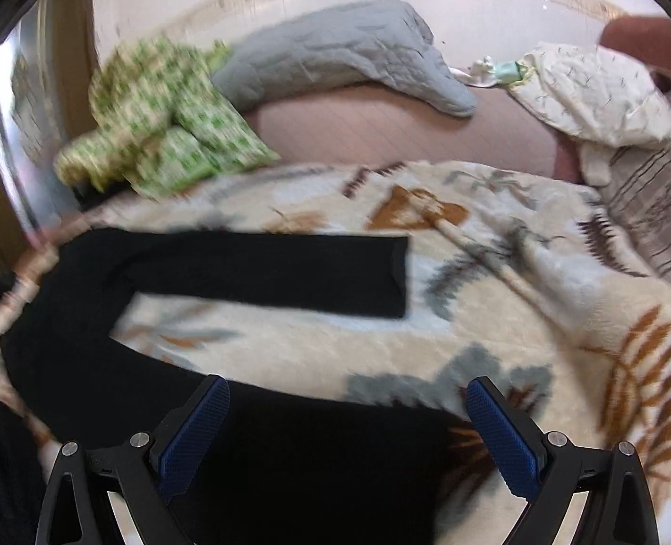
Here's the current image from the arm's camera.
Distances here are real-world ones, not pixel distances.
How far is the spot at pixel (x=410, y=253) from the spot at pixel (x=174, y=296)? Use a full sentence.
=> Measured in 3D, the distance from the spot at pixel (x=410, y=253) to the spot at pixel (x=174, y=296) is 252 millimetres.
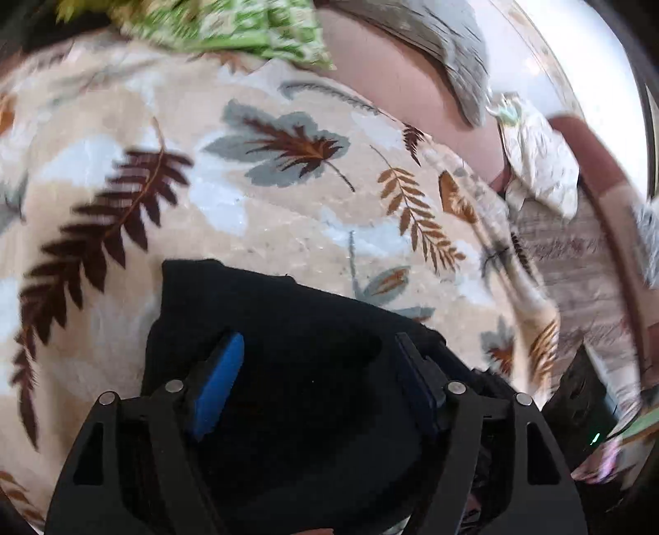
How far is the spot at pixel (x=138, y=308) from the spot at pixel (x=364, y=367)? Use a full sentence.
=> Measured in 3D, the distance from the spot at pixel (x=138, y=308) to the spot at pixel (x=364, y=367) is 135 millimetres.
